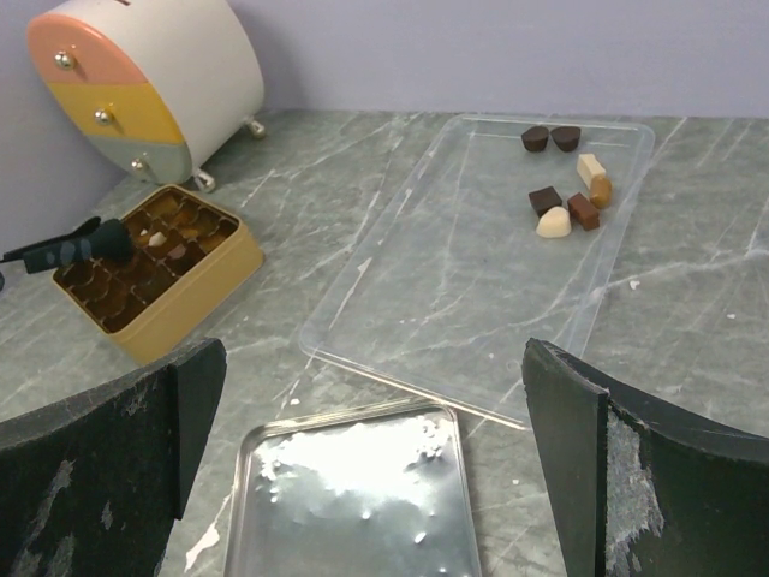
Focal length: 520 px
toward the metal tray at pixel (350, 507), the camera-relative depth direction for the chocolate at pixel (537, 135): closer
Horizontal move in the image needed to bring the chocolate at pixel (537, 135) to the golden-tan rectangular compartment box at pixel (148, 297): left.
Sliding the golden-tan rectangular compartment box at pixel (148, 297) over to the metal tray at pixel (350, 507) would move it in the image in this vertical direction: down.
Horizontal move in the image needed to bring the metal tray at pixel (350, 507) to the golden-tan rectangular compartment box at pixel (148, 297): left.
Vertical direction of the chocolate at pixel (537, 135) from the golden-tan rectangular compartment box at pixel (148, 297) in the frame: up
